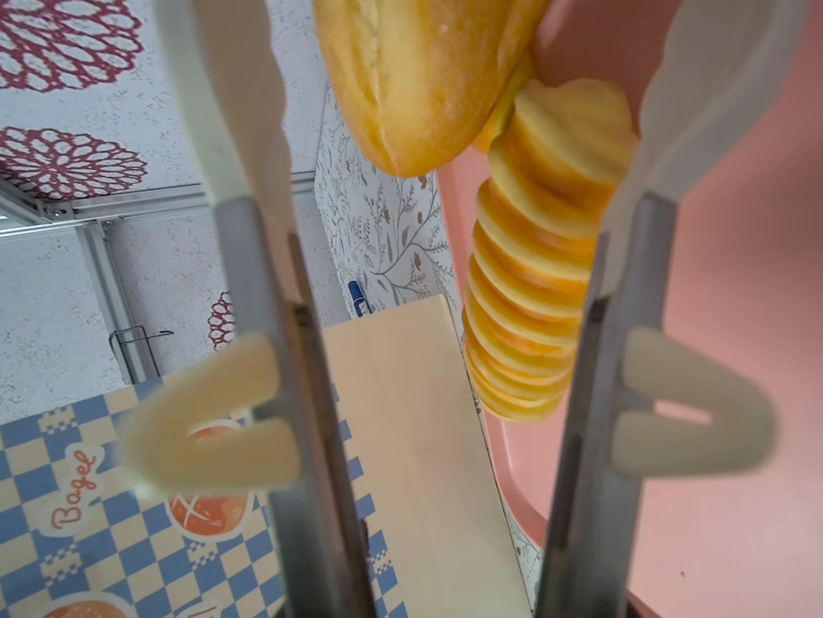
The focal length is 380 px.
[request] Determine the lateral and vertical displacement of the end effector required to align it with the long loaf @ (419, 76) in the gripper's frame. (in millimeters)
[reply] 10 left, then 99 up
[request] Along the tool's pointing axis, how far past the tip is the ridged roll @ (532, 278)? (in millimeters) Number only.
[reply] 63
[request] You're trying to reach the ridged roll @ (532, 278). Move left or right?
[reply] right
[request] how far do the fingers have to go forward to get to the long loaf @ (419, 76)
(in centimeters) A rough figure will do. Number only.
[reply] 7
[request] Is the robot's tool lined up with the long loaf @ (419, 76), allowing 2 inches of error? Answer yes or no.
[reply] No.
